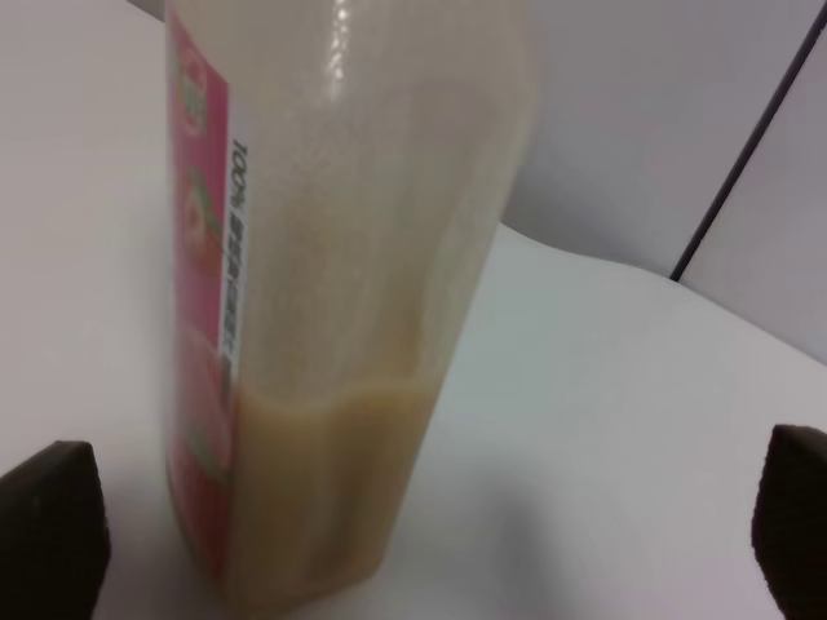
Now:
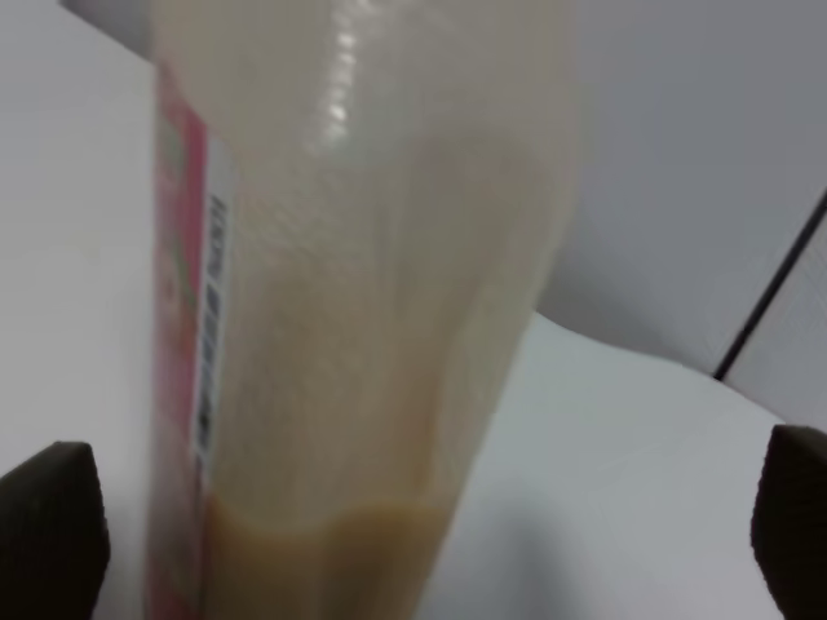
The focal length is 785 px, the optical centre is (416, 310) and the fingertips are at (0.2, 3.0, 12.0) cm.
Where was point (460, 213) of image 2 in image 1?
[436, 143]
